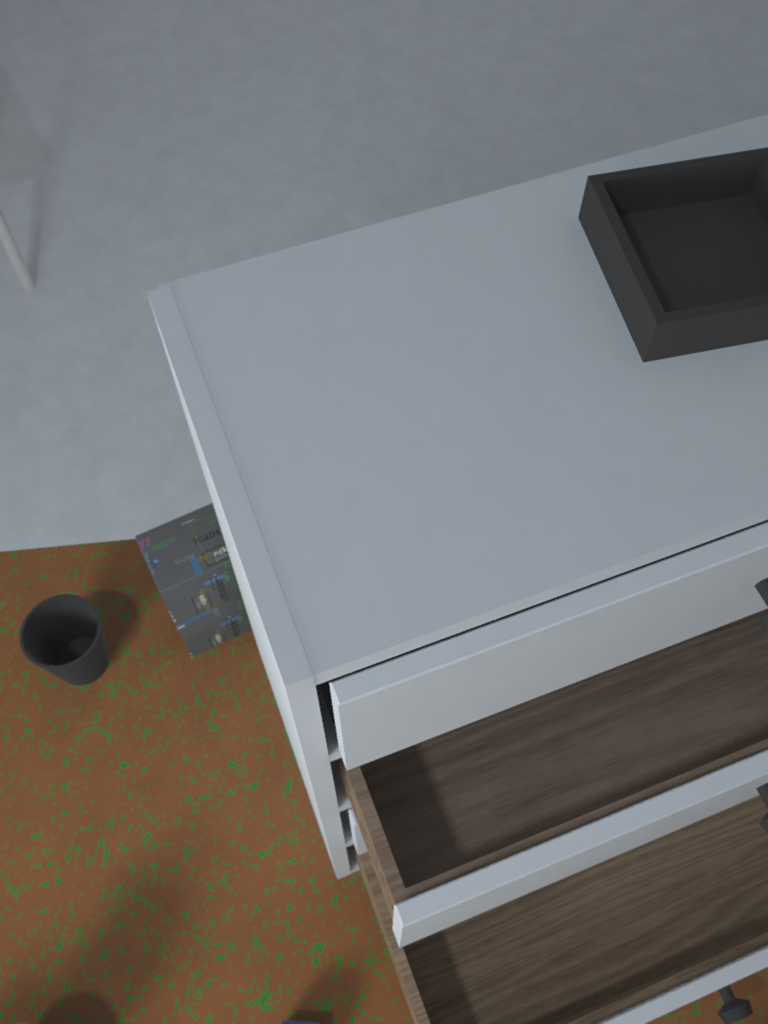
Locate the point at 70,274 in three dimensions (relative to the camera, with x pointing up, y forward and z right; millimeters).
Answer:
(583, 2346, -770)

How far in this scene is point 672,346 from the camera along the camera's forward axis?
0.497 m

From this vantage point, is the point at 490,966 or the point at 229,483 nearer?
the point at 229,483

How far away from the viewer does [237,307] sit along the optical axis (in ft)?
1.717

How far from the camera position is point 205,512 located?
889 millimetres

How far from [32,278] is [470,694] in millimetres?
2162

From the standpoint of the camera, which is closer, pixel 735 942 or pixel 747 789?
pixel 747 789

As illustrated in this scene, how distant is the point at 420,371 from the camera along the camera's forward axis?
19.75 inches

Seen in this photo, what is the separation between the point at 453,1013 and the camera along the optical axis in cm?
81.6

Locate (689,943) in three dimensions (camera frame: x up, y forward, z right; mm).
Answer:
(-380, 842, 269)

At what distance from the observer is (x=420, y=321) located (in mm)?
518

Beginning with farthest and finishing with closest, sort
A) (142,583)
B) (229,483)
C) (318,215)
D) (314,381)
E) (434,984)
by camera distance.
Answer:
(318,215) > (142,583) > (434,984) > (314,381) > (229,483)

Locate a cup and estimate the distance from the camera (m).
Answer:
(66,639), 0.988 m

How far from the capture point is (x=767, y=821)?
58.0 centimetres

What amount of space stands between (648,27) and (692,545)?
2.842 meters

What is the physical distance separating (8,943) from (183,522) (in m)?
0.408

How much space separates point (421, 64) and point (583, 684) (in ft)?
8.173

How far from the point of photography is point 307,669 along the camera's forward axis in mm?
420
